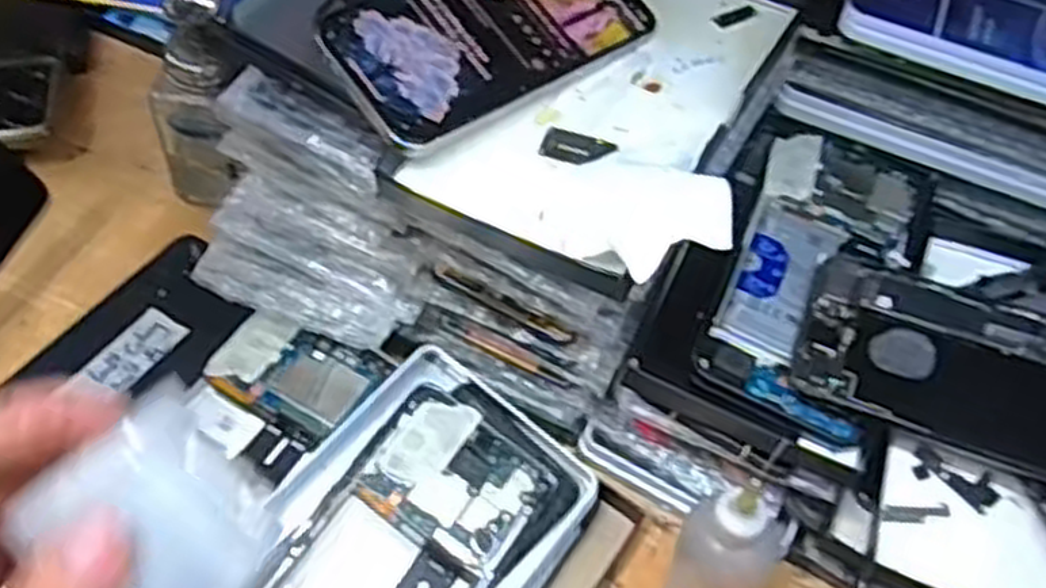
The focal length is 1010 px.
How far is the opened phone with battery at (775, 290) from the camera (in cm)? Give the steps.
Opposite edges: (854, 148), (785, 419)
Real size ≈ 12.8 cm
Size in pixels = √((854 - 785)² + (419 - 148)²) = 280 px
Distance = focal length × real size / size in pixels = 1010 × 12.8 / 280 = 46.2 cm
